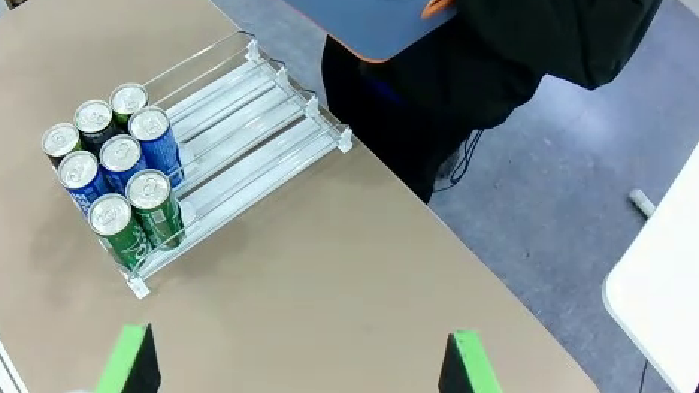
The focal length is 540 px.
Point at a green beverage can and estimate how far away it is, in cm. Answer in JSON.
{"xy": [114, 221], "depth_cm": 58.2}
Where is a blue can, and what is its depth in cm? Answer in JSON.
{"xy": [79, 177], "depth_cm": 60.7}
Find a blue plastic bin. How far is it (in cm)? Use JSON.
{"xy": [372, 14], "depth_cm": 52.1}
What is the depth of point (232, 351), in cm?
65.5
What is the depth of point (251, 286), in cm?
69.5
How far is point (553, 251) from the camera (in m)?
1.68
